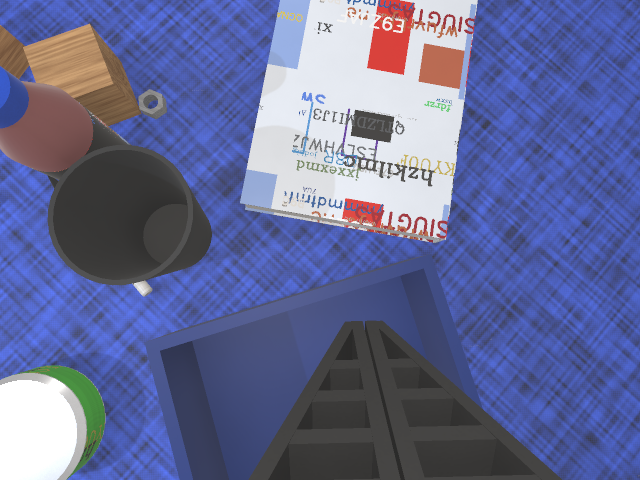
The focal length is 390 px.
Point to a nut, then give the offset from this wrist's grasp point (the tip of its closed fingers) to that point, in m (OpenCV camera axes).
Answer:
(148, 99), offset (-0.157, -0.147, 0.222)

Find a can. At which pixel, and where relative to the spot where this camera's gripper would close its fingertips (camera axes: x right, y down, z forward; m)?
(48, 423), offset (-0.199, 0.098, 0.162)

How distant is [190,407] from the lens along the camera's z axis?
0.267 m

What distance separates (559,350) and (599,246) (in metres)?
0.096

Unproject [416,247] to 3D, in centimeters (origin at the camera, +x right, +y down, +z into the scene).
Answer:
(8.1, 0.6, 33.0)

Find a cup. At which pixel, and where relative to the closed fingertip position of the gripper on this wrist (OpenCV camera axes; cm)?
[126, 217], offset (-15.6, -4.5, 18.4)

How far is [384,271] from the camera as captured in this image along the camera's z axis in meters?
0.256

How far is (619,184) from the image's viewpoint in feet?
1.129

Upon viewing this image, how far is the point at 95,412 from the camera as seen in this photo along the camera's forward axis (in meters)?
0.289

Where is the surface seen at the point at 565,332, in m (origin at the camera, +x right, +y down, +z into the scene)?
(0.205, 0.077, 0.327)

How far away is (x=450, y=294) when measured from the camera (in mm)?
327

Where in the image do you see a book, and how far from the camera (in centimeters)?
[362,114], 31.3 centimeters

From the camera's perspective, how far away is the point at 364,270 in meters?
0.326

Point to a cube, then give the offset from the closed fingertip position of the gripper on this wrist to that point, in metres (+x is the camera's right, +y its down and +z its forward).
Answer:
(85, 73), offset (-0.182, -0.149, 0.175)

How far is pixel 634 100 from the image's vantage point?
13.93 inches

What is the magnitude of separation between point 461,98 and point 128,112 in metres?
0.274

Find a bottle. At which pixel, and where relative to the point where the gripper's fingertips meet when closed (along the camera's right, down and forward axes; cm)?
[48,126], offset (-16.2, -9.1, 10.8)

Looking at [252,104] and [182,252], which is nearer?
[182,252]

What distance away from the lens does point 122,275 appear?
23.9 centimetres

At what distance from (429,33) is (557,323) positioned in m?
0.264

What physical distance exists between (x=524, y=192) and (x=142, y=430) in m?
0.370

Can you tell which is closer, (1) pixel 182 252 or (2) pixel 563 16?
(1) pixel 182 252

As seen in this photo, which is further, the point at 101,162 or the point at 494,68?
the point at 494,68
